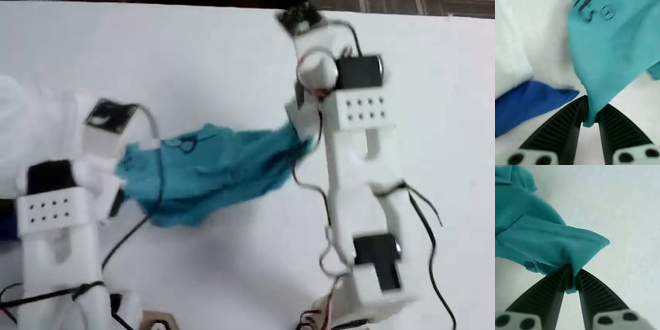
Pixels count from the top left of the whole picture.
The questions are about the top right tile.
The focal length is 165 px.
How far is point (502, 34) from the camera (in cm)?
19.4
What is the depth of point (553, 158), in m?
0.07
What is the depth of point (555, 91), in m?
0.18
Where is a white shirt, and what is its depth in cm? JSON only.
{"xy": [500, 59], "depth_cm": 20.3}
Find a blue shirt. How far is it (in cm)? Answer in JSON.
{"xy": [515, 107], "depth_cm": 18.1}
